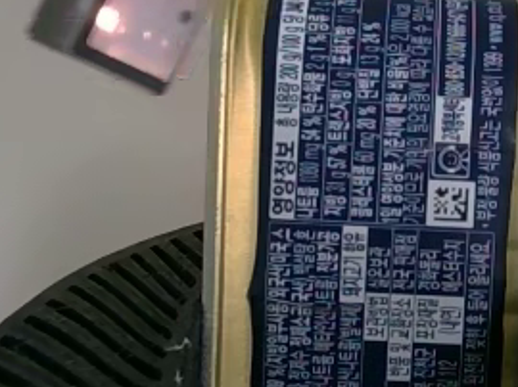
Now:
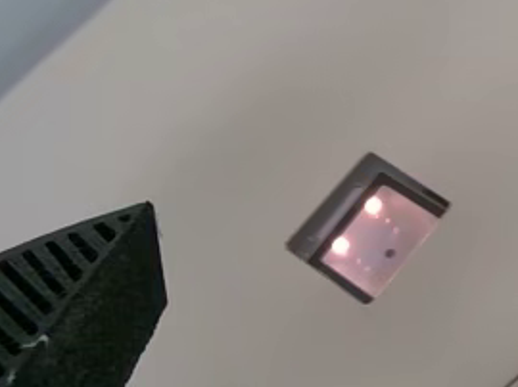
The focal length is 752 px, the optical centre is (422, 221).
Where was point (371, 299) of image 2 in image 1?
[165, 86]
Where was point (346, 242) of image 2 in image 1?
[114, 12]
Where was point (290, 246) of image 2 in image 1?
[35, 33]
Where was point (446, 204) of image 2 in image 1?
out of view
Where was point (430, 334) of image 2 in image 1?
hidden
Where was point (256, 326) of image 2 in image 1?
[19, 156]
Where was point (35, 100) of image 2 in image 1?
out of view
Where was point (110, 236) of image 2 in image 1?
on the gripper
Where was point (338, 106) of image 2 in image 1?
out of view
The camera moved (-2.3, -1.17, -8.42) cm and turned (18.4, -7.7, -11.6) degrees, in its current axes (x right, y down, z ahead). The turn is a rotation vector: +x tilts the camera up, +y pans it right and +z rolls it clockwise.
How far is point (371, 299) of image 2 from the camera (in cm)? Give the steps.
In image 1: (165, 86)
Lens distortion: small
With the camera's turn undone = (165, 86) rotated by (-18.4, 7.7, 11.6) degrees = (283, 292)
Parallax in x = 283 - 371 = -88 px
Pixels from centre = 283 - 422 = -139 px
Depth = (focal length × move right - pixels from centre × move ahead) / parallax = (752 × (-2.3) - (-139) × (-8.42)) / (-88) = (-1729.6 - 1170.38) / (-88) = -2899.98 / (-88) = 33.0 cm
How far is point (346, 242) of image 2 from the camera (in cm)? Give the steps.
In image 1: (114, 12)
Lens distortion: small
With the camera's turn undone = (114, 12) rotated by (-18.4, 7.7, 11.6) degrees = (258, 218)
Parallax in x = 258 - 346 = -88 px
Pixels from centre = 258 - 422 = -164 px
Depth = (focal length × move right - pixels from centre × move ahead) / parallax = (752 × (-2.3) - (-164) × (-8.42)) / (-88) = (-1729.6 - 1380.88) / (-88) = -3110.48 / (-88) = 35.3 cm
